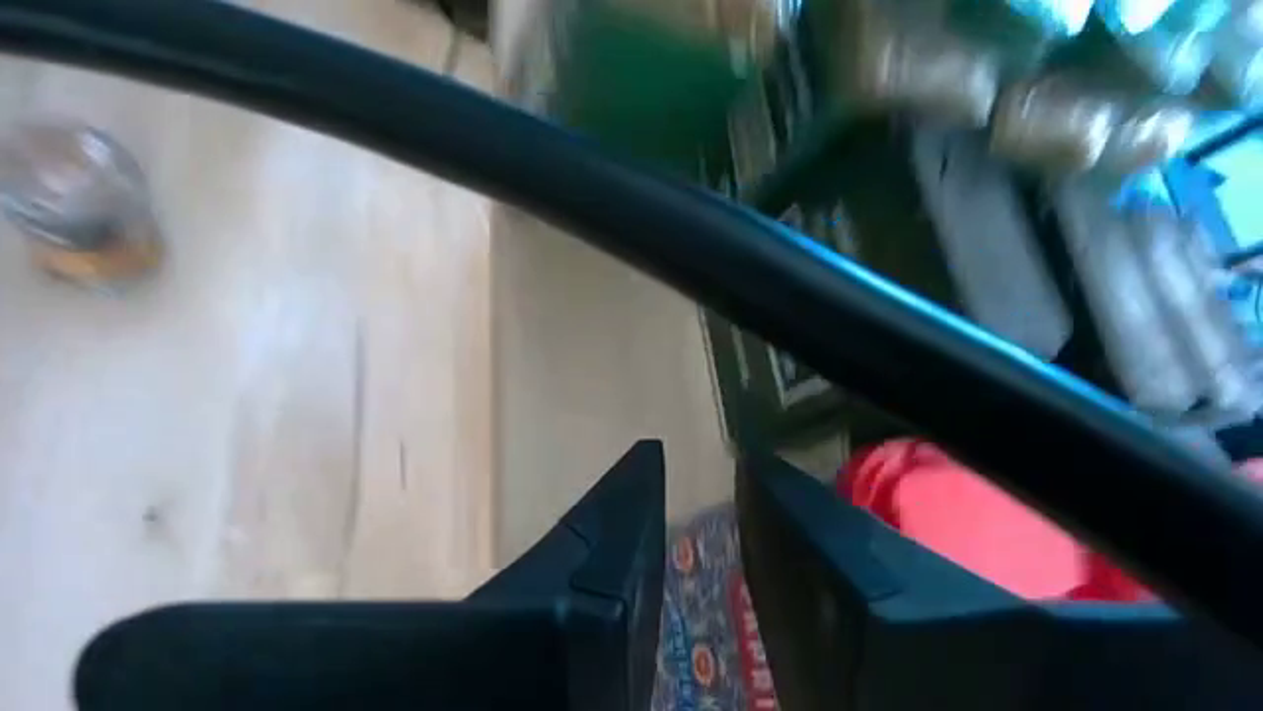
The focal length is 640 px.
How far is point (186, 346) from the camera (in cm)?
25.9
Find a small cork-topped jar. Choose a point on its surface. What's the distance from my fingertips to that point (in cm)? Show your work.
Where the fingertips would meet: pixel (703, 466), depth ~ 10.9 cm
Small cork-topped jar: pixel (72, 178), depth ~ 21.1 cm
Forward = object depth - fingertip depth = 21.1 - 10.9 = 10.2 cm
Right of the fingertips ~ -20.1 cm
Down from the fingertips ~ -7.8 cm
Total distance = sqrt(forward**2 + right**2 + down**2) = sqrt(10.2**2 + (-20.1)**2 + (-7.8)**2) = 23.9 cm
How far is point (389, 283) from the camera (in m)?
0.308
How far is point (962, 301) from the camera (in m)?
0.120
